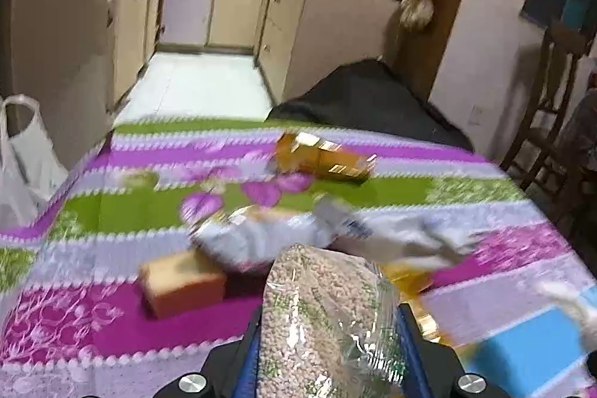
### How broad is the orange box (centimetres)?
4.2

### Which one is closer to the lens, the tan sponge-like block or the orange box, in this image?
tan sponge-like block

### At what distance from the camera does the striped tablecloth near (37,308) appear (centimetres)?
18.4

### Measure the orange box for me, longest side. Use centimetres.
10.9

### So how far away from us is the silver-white wrapper in this picture (centimetres)?
22.5

